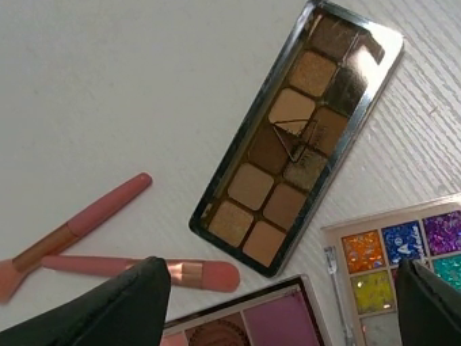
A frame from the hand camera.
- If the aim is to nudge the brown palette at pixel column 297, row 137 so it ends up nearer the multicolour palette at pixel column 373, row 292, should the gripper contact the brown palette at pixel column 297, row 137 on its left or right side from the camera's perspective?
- Left
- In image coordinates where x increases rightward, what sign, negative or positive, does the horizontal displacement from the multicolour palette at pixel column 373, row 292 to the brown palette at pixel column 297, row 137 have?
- Negative
